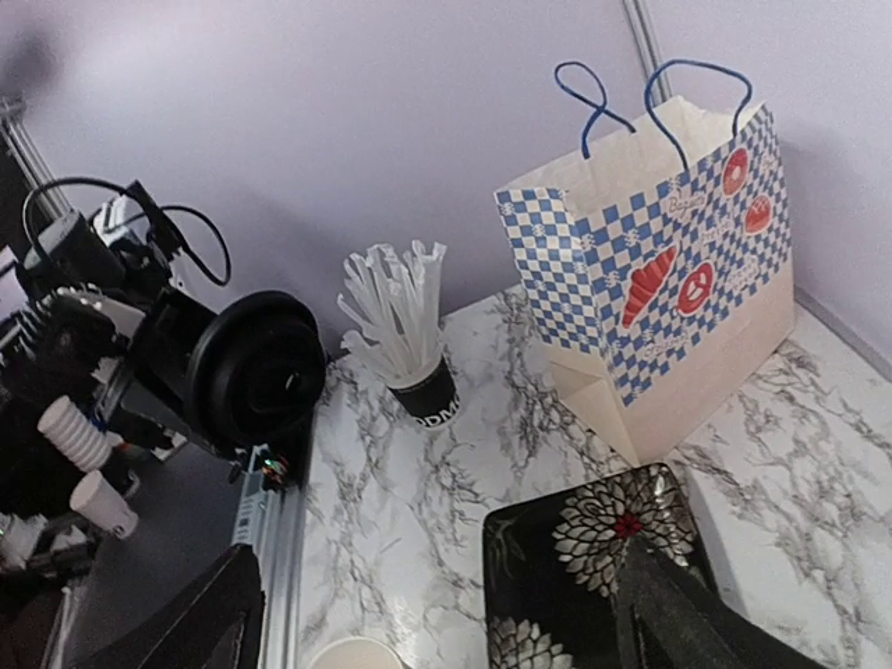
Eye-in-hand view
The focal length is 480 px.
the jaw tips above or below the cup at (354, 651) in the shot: above
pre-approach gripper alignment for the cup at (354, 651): 6cm left, 27cm down
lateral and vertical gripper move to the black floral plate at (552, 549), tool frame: 11cm right, 27cm down
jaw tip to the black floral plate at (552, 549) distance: 37cm
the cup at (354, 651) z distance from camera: 31cm
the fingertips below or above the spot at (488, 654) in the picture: above
